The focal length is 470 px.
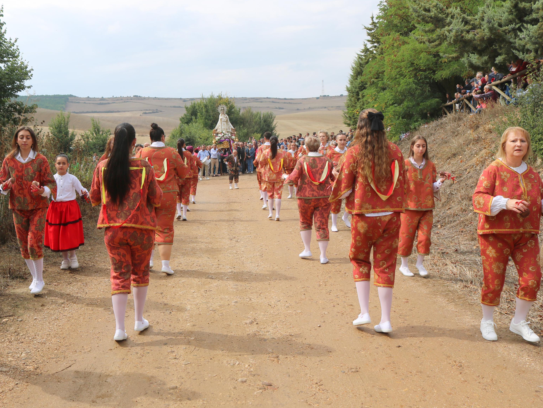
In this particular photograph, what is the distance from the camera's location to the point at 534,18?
12.4m

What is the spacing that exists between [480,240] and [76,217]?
540 cm

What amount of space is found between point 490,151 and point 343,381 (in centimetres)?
930

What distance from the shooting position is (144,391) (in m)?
3.61

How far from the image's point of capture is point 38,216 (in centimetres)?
594

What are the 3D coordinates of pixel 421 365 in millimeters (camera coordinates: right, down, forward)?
(1280, 1380, 4151)

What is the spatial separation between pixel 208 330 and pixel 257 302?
105cm

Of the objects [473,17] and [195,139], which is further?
[195,139]

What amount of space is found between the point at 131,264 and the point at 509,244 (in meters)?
3.56

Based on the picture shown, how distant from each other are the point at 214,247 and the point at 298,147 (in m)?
12.2

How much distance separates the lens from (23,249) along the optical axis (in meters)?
5.99

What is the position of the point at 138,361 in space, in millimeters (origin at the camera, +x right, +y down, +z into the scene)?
(-1188, 1407, 4138)

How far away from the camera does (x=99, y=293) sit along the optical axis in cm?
618

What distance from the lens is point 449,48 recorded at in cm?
1643

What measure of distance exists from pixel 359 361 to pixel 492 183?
2062 mm

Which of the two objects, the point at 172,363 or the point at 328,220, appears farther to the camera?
the point at 328,220

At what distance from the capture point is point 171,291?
6.31 m

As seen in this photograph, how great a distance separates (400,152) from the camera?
469 cm

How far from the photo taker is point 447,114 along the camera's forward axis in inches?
694

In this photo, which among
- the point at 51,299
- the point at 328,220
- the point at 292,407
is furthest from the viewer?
the point at 328,220

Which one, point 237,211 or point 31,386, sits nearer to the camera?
point 31,386

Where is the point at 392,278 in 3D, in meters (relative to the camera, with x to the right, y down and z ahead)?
(1.18, 0.73, 4.74)

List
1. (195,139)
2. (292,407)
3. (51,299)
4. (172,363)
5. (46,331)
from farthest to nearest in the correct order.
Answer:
(195,139) > (51,299) > (46,331) > (172,363) > (292,407)
